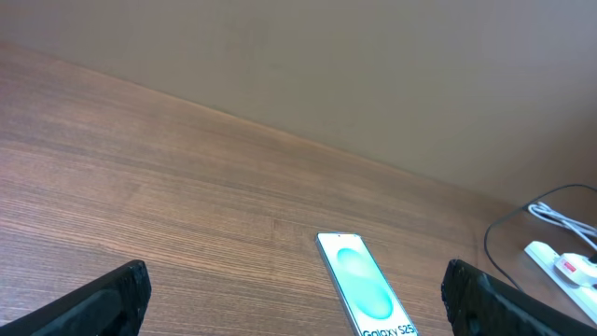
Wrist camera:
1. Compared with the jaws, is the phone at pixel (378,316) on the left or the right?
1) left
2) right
2
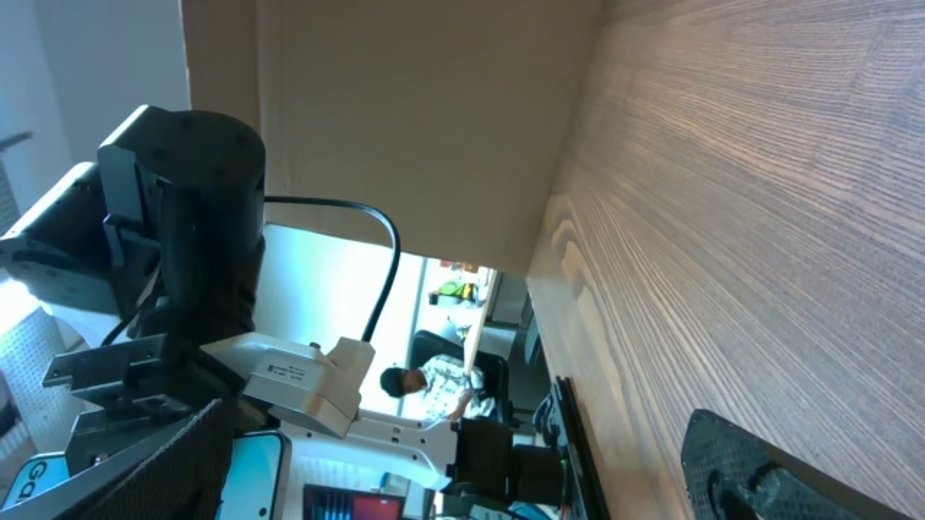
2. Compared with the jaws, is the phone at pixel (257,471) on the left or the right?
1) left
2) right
1
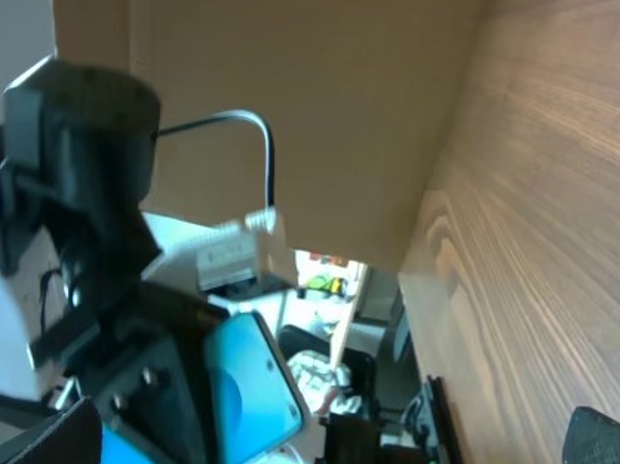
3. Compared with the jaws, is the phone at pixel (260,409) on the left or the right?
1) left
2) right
1
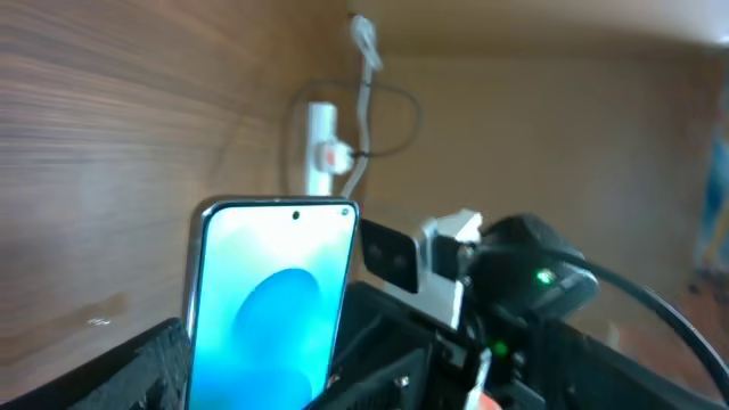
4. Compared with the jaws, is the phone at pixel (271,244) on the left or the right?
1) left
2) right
1
